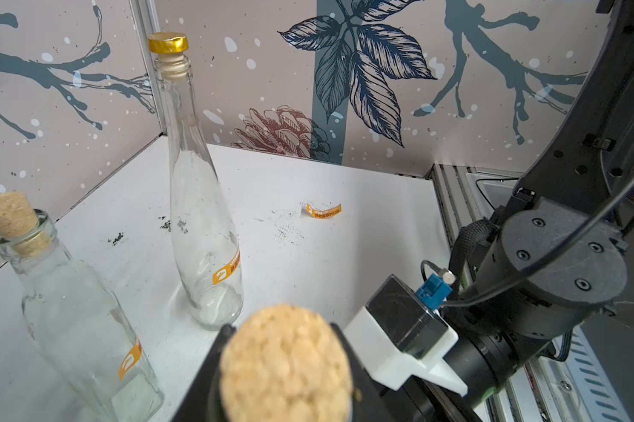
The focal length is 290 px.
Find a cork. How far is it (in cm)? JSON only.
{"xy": [287, 386], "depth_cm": 6.6}
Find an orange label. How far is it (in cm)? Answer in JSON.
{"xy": [230, 267], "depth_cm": 33.4}
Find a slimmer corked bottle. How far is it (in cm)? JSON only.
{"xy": [79, 329], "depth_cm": 20.6}
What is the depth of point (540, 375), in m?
0.34
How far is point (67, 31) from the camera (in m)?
0.55
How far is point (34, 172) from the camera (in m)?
0.53
